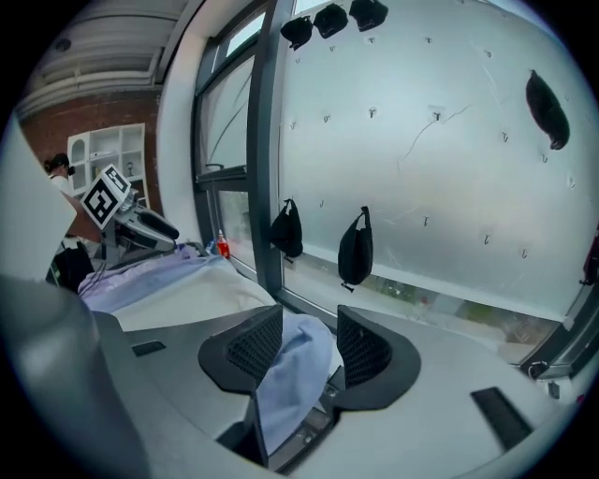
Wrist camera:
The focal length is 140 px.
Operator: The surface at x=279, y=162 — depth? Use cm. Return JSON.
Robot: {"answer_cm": 56.3}
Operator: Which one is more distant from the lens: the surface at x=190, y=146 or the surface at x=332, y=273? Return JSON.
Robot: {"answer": "surface at x=190, y=146"}
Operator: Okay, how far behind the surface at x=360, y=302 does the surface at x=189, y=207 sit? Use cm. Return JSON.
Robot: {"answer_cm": 49.1}
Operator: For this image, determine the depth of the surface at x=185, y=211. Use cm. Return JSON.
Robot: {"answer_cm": 103.3}
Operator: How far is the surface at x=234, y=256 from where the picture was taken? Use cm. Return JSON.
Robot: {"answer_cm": 113.0}
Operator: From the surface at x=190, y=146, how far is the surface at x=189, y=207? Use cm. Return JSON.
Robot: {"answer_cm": 53.5}
